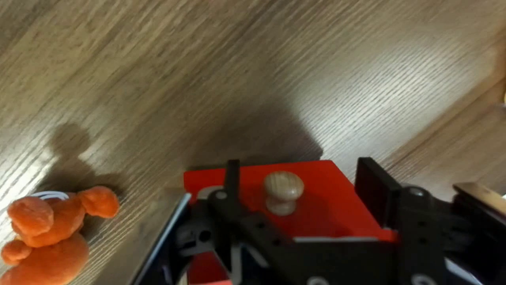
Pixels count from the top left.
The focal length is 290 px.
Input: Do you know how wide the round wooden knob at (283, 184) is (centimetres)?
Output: Roughly 2.2 centimetres
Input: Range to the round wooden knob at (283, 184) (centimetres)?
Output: Roughly 17.2 centimetres
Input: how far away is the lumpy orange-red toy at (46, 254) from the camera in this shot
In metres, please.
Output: Roughly 0.179 metres
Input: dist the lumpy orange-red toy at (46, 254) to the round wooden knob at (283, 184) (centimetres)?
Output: Roughly 15.3 centimetres
